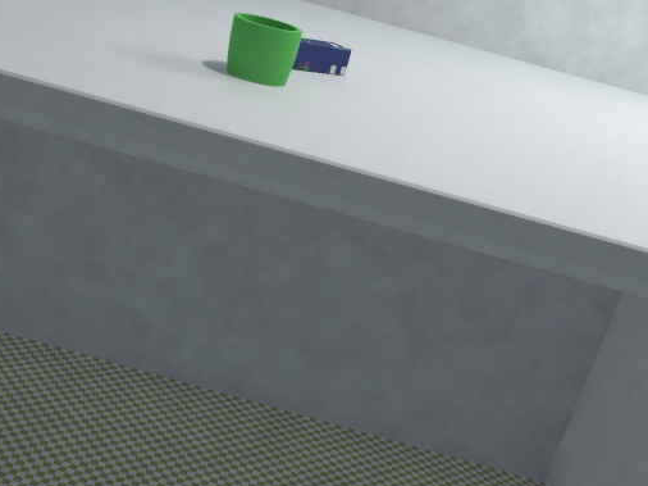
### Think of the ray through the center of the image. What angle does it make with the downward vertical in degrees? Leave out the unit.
70

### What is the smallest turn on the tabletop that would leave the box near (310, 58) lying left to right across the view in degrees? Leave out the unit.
36

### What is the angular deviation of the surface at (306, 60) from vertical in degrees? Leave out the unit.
0

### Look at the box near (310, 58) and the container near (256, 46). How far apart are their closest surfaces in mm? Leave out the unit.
47

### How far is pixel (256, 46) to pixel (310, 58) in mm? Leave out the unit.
118

